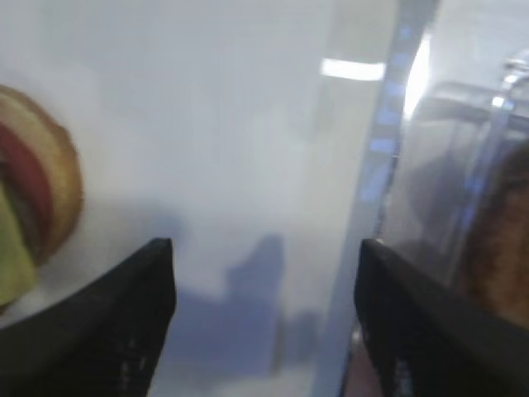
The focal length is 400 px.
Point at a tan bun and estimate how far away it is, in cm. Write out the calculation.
Pixel: (22, 116)
Edge pixels: (26, 96), (66, 236)
Apparent size = √((66 − 26)² + (236 − 96)²) = 146 px
Actual size ≈ 6.9 cm
Depth = focal length × actual size / apparent size = 400 × 6.9 / 146 = 18.9 cm
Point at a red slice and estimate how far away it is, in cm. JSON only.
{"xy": [26, 175], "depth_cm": 17.5}
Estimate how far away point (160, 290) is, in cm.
10.8
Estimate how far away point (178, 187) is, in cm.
19.8
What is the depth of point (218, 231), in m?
0.199
